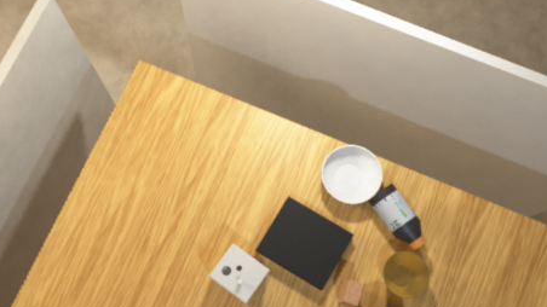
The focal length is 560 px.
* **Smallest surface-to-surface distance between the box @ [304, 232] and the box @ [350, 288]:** 28 mm
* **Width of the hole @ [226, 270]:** 17 mm
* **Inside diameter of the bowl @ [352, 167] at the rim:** 108 mm
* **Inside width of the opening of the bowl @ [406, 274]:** 80 mm
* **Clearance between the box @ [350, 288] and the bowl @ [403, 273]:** 41 mm
